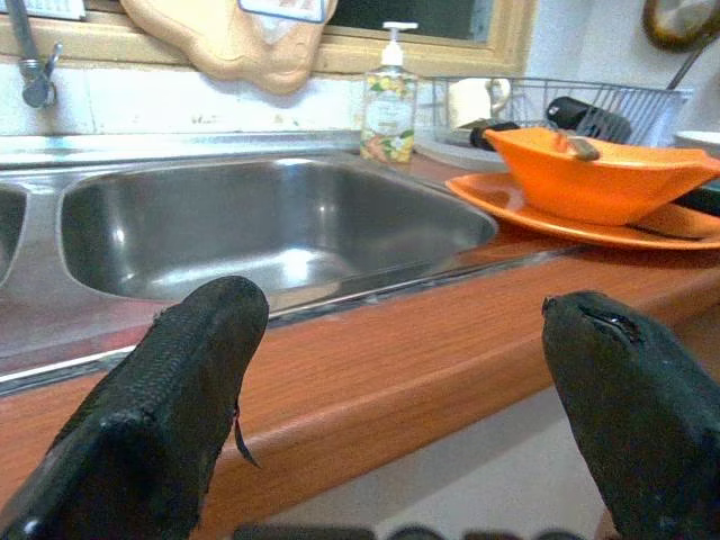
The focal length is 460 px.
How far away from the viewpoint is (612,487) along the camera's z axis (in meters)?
0.075

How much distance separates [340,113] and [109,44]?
0.331m

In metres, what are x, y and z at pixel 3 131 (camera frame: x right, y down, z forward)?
(-0.423, -0.165, 0.531)

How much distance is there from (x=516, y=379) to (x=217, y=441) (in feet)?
0.597

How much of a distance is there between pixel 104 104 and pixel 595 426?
0.665 metres

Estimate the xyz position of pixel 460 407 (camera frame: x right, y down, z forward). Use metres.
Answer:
(0.044, 0.062, 0.208)

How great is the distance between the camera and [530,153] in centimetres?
34.6

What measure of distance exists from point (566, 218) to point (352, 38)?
1.759 ft

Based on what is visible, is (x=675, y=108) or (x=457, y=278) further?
(x=675, y=108)

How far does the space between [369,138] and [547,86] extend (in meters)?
0.494

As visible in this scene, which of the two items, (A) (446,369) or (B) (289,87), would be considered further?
(B) (289,87)

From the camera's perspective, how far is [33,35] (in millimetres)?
526

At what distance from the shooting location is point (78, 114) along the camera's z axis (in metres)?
0.565

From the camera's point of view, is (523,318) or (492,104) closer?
(523,318)

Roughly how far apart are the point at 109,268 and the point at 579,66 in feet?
3.259

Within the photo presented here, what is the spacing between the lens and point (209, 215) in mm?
591

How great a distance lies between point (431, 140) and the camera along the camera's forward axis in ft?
2.431

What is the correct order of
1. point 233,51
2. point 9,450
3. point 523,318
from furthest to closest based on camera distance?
1. point 233,51
2. point 523,318
3. point 9,450

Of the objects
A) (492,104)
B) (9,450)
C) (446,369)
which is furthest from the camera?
(492,104)

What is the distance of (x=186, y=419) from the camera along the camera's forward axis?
0.215ft

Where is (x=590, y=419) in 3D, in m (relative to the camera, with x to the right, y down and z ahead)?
(0.040, 0.026, 0.081)

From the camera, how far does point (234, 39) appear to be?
1.996ft

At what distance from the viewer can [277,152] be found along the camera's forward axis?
25.98 inches
